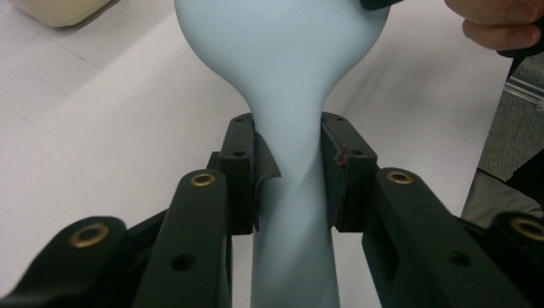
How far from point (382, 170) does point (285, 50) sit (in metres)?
0.05

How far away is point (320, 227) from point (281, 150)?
28mm

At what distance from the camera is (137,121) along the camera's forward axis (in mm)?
196

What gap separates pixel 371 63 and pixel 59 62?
24.8 centimetres

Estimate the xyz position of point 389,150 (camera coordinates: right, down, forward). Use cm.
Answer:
(8.1, -0.2, 19.0)

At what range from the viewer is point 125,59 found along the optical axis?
0.22m

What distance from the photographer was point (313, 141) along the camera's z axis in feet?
0.32

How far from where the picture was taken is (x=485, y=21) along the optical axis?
157 millimetres

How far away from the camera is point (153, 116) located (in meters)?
0.20

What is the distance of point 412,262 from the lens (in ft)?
0.18

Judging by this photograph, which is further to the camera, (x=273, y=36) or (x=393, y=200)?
(x=273, y=36)

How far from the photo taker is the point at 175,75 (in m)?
0.21

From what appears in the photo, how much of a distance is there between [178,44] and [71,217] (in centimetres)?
14.9

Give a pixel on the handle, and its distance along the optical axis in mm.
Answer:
(289, 193), 90 mm

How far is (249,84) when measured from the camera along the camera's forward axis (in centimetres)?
9.7

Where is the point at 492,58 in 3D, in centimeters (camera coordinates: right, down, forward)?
(18.4, -7.9, 22.9)

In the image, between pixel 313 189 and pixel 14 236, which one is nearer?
pixel 313 189

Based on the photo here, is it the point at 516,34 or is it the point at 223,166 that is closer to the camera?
the point at 223,166
